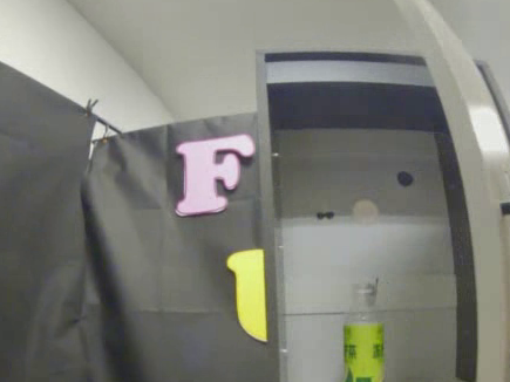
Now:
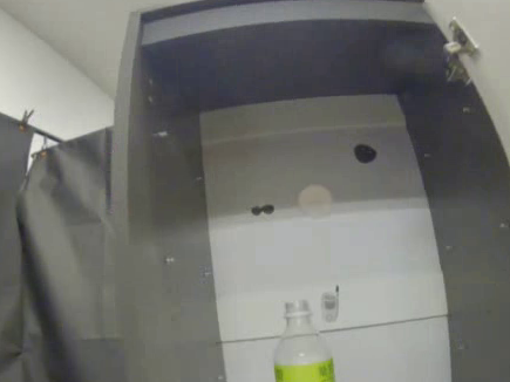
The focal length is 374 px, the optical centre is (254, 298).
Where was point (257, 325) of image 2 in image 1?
[315, 303]
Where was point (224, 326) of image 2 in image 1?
[288, 302]
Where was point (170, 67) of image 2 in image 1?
[279, 100]
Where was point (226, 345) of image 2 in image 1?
[290, 316]
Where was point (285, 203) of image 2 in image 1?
[342, 211]
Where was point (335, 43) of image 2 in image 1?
[400, 98]
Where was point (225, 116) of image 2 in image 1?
[299, 136]
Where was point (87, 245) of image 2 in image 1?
[148, 229]
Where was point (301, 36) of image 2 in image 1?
[378, 91]
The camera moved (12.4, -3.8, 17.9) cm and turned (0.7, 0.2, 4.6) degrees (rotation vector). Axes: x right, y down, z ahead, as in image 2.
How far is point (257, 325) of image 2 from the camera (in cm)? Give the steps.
In image 1: (315, 303)
Lens distortion: small
Corrected for the turn = (315, 303) rotated by (-0.7, -0.2, -4.6) degrees = (314, 303)
Parallax in x = 314 - 257 = 57 px
Pixels from centre = 314 - 254 = 60 px
Depth = (focal length · move right - pixels from centre · move ahead) / parallax = (374 · 12.4 - 60 · 17.9) / 57 = (4637.6 - 1074) / 57 = 3563.6 / 57 = 62.5 cm
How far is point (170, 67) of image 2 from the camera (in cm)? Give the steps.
In image 1: (279, 100)
Lens distortion: too large to triangulate
Depth by eye ≈ 42.7 cm
